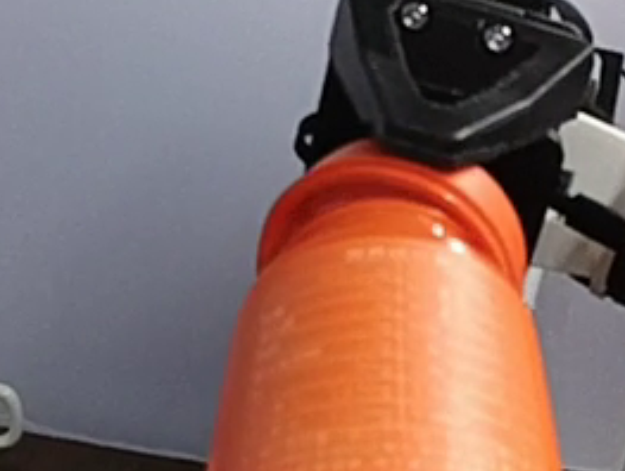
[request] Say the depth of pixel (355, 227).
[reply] approximately 122mm
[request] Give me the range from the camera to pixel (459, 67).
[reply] approximately 192mm
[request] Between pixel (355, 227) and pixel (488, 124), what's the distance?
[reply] approximately 42mm
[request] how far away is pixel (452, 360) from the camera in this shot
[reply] approximately 99mm
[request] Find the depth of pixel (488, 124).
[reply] approximately 147mm
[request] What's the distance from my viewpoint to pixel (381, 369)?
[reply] approximately 96mm
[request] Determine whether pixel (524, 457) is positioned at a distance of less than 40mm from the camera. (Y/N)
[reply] N
